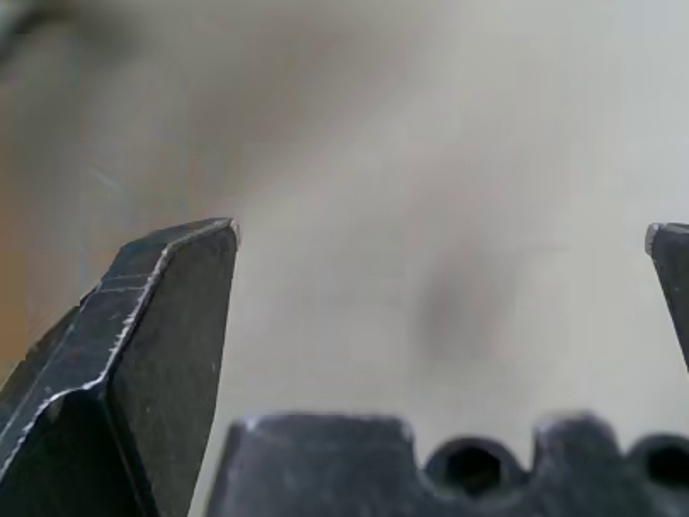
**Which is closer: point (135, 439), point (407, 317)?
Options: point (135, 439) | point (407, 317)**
point (135, 439)

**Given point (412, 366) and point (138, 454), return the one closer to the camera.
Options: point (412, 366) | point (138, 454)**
point (138, 454)

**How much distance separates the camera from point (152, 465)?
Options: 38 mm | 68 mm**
68 mm

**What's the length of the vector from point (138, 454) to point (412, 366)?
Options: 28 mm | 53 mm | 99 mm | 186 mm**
99 mm

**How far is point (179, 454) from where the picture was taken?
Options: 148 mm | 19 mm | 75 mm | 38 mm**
75 mm

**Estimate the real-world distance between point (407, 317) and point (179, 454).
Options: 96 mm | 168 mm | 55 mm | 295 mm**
96 mm

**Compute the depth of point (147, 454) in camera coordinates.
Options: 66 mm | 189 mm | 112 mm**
66 mm

